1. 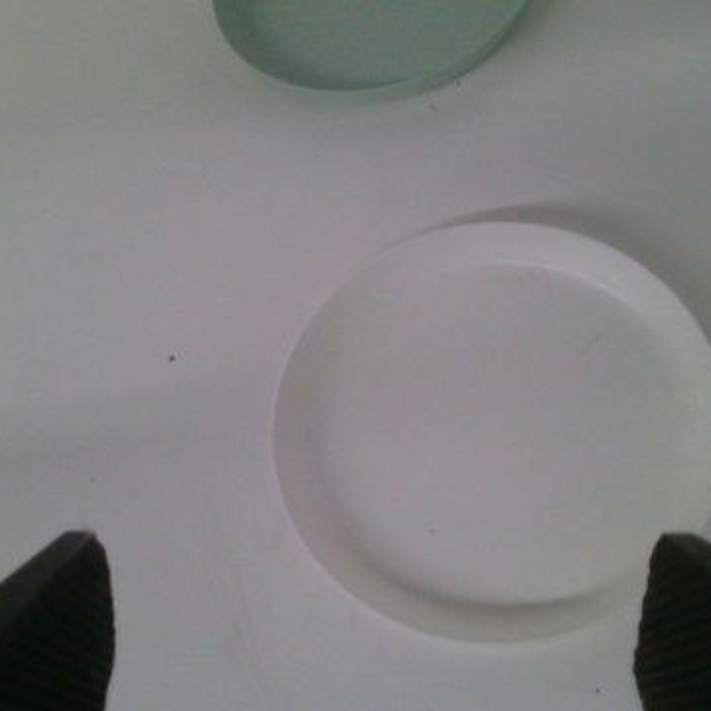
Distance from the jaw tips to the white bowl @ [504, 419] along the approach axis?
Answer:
25.9 cm
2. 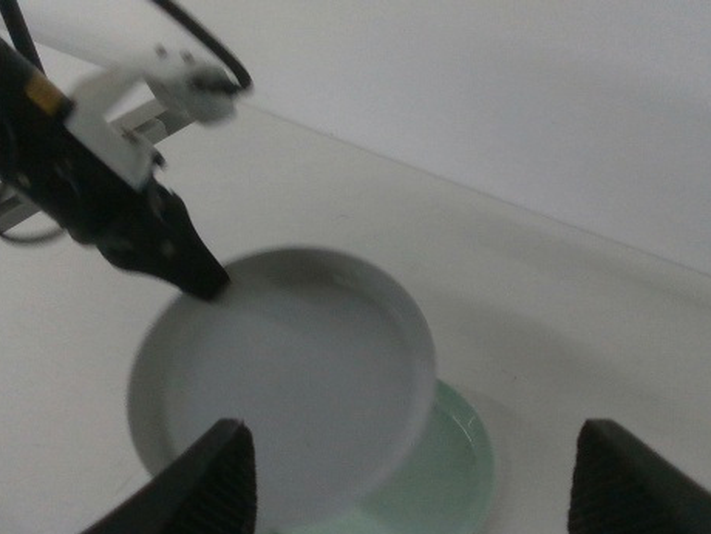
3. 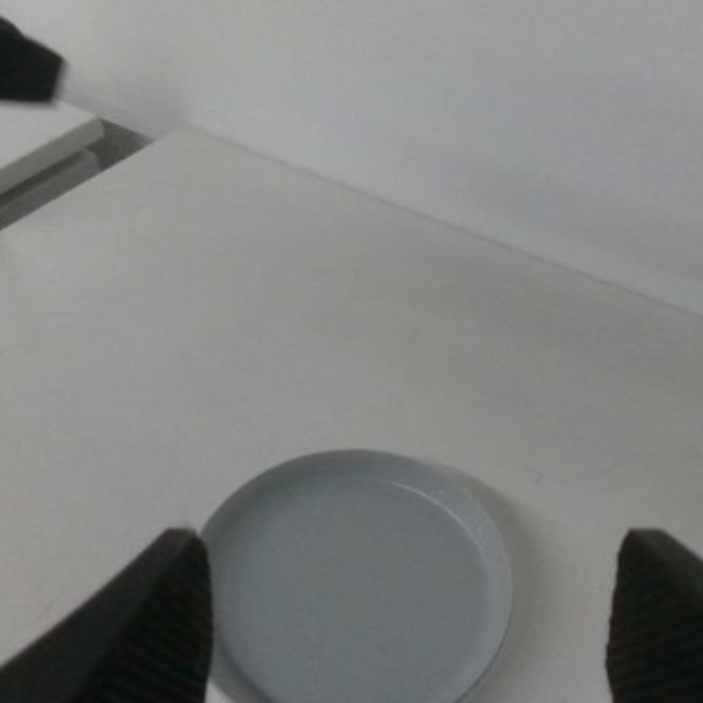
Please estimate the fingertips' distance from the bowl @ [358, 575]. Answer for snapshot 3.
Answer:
41.9 cm
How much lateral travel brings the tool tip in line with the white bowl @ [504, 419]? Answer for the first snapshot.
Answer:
7.0 cm right
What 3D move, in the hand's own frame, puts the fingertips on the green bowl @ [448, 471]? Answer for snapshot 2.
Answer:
4.3 cm right / 23.7 cm down / 33.0 cm forward
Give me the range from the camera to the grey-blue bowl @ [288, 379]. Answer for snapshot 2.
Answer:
44.3 cm
